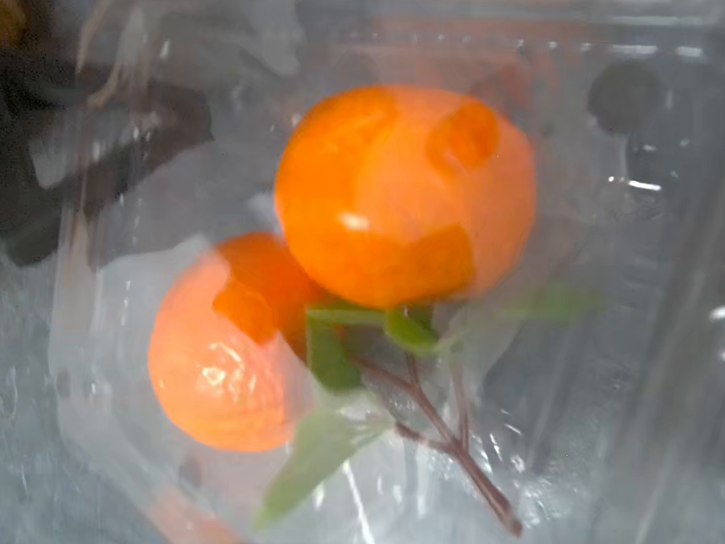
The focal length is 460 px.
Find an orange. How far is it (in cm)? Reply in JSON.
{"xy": [228, 326], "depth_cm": 13.6}
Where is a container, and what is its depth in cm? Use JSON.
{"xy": [687, 79], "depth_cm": 13.6}
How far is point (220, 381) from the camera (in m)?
0.136
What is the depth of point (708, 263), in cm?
13.3
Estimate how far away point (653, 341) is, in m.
0.138
